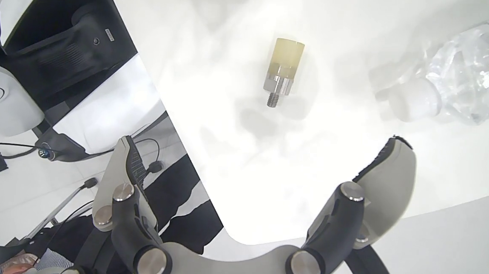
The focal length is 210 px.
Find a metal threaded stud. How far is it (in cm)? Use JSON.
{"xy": [283, 70], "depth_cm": 18.6}
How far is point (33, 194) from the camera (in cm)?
114.3
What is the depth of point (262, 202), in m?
0.25
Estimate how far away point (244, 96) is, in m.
0.22
